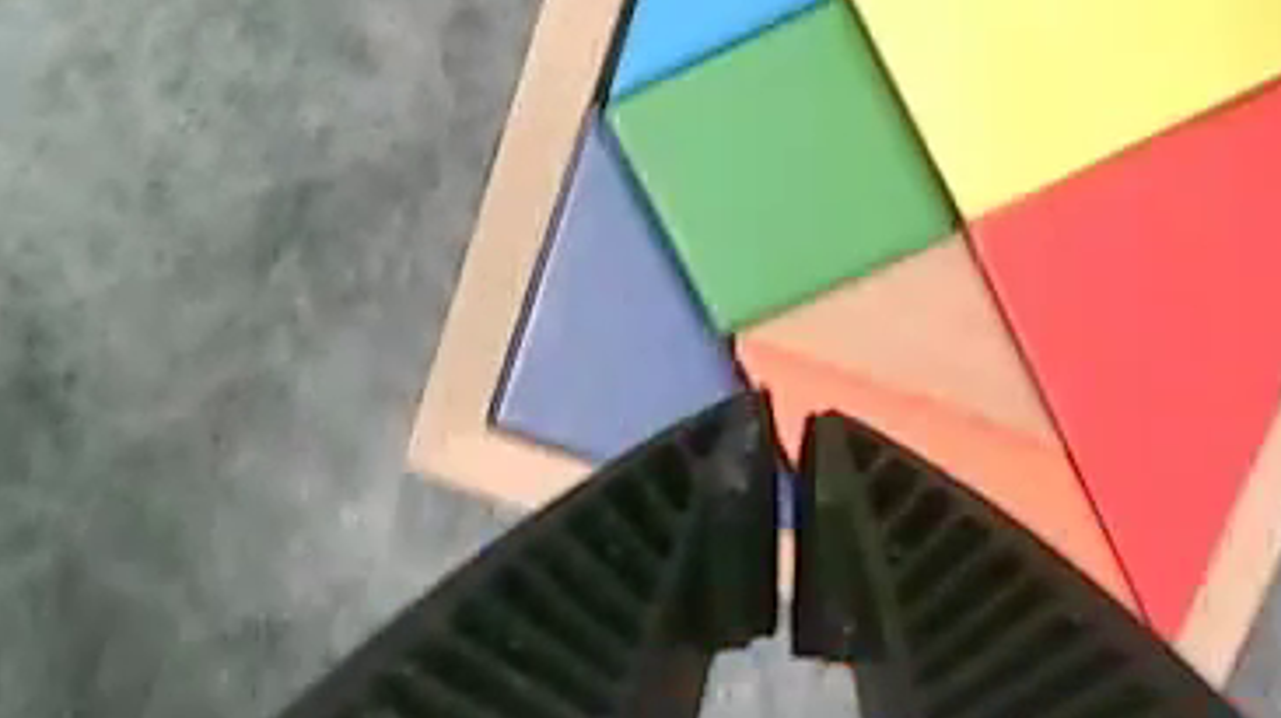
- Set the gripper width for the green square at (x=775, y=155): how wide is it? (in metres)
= 0.037
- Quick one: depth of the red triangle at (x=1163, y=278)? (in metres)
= 0.217
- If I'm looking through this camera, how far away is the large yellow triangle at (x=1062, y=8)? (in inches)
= 8.3
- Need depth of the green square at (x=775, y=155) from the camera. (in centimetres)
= 22.1
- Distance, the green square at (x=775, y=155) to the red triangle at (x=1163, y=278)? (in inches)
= 2.2
